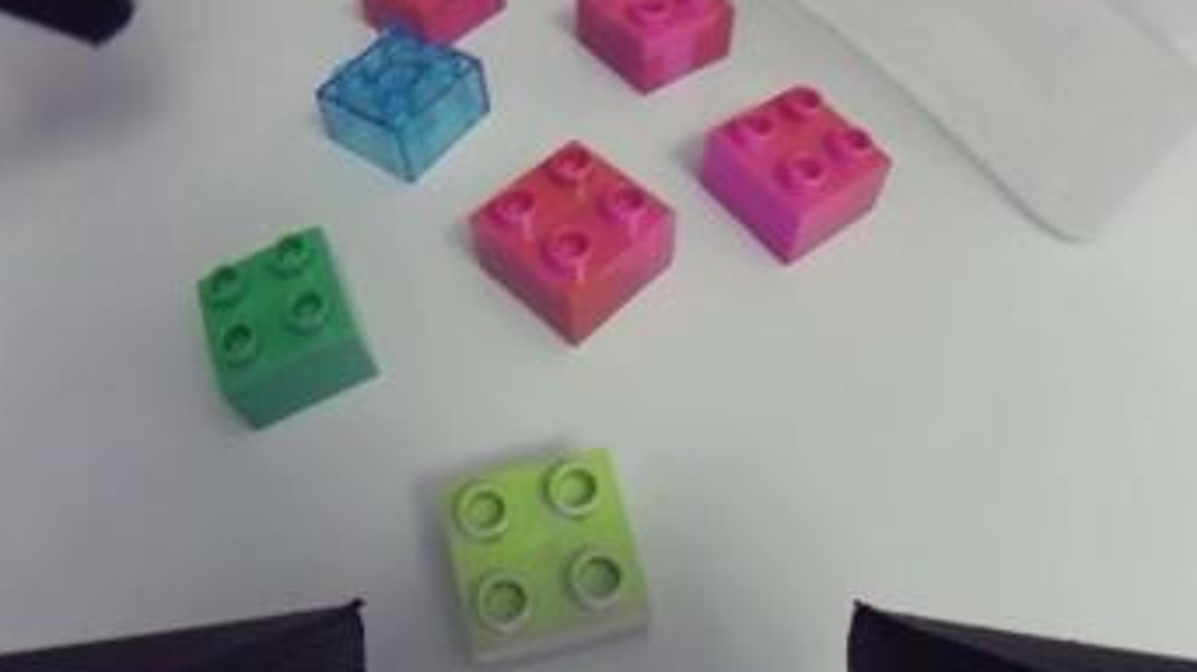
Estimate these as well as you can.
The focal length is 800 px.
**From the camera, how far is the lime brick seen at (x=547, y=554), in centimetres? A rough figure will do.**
13

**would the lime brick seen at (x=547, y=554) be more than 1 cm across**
yes

